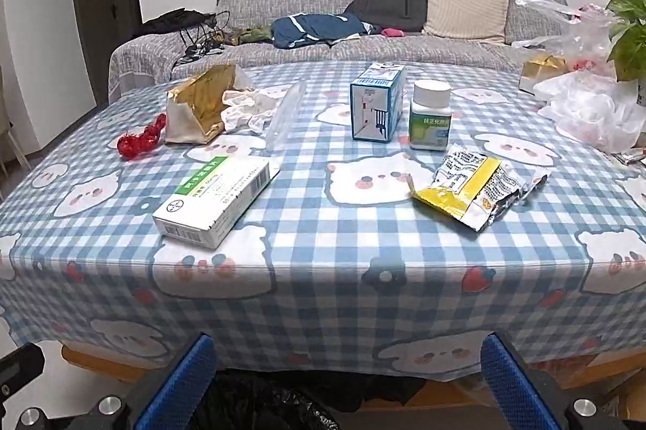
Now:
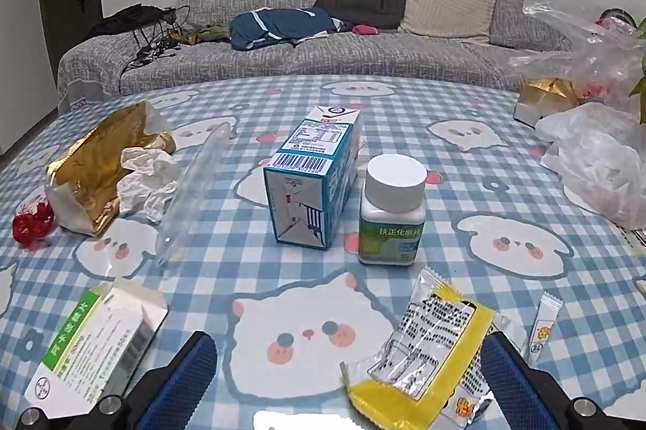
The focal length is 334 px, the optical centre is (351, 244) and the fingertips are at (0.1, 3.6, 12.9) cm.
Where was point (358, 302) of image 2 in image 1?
[412, 164]
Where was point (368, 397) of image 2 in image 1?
[426, 194]
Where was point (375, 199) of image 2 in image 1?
[421, 101]
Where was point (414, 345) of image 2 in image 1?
[451, 172]
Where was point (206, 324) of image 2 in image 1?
[309, 174]
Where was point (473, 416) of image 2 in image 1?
[495, 212]
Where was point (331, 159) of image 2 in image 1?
[391, 81]
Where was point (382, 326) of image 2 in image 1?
[429, 174]
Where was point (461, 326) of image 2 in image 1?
[480, 163]
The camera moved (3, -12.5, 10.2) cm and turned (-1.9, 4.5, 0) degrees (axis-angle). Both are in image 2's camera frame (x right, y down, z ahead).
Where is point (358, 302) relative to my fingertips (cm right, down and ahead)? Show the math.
Same point in image 1: (412, 164)
Lens distortion: small
Corrected for the turn = (412, 164) rotated by (1.9, -4.5, 0) degrees = (386, 153)
Disparity in y = 153 - 302 = -149 px
Pixels from centre = 153 - 244 = -91 px
Depth = (focal length * move down - pixels from centre * move ahead) / disparity = (334 * (-12.5) - (-91) * 10.2) / (-149) = (-4175 - (-928.2)) / (-149) = -3246.8 / (-149) = 21.8 cm
Right of the camera = (x - centre x) * depth / focal length = (358 - 351) * 21.8 / 334 = 0.5 cm
Down from the camera = (y - centre y) * depth / focal length = (302 - 244) * 21.8 / 334 = 3.8 cm
Offset = (right, down, depth) - fingertips = (0.5, 3.8, 21.8) - (0.1, 3.6, 12.9) = (0.4, 0.2, 8.9) cm
Would the fingertips close on that exact spot? no
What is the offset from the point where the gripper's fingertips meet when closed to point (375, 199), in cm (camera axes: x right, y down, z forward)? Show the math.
Same point in image 1: (421, 101)
Lens distortion: too large to triangulate
Depth: about 19.7 cm
Right of the camera = (x - centre x) * depth / focal length = (375 - 351) * 19.7 / 334 = 1.4 cm
Down from the camera = (y - centre y) * depth / focal length = (199 - 244) * 19.7 / 334 = -2.7 cm
Offset = (right, down, depth) - fingertips = (1.4, -2.7, 19.7) - (0.1, 3.6, 12.9) = (1.3, -6.3, 6.8) cm
Would the fingertips close on that exact spot? no
